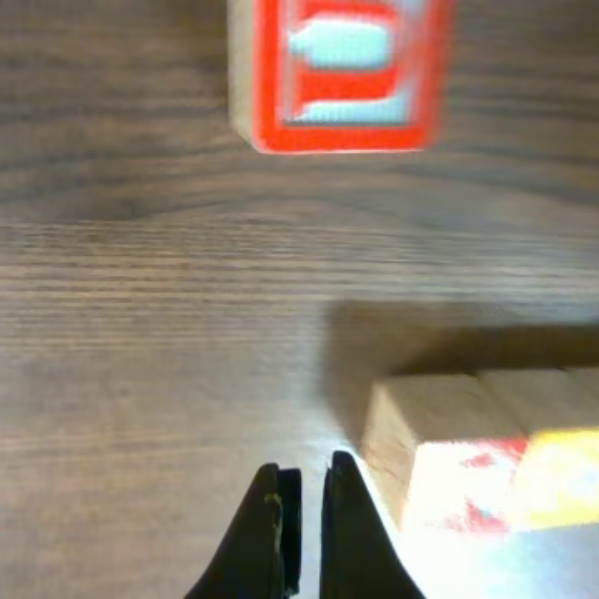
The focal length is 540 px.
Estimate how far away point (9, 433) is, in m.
0.132
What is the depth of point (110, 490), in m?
0.146
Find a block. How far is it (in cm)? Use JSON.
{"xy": [445, 441], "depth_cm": 12.6}
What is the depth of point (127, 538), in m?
0.154
